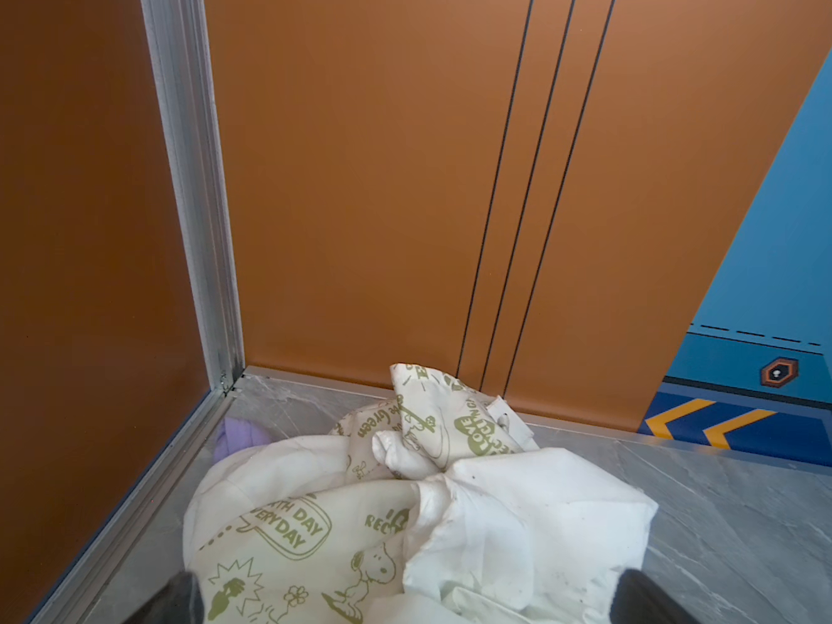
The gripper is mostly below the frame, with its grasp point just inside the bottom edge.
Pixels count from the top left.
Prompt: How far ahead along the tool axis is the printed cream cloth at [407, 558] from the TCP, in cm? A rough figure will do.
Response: Approx. 11 cm.

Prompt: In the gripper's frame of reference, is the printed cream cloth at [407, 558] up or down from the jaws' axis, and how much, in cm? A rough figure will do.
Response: 13 cm down.

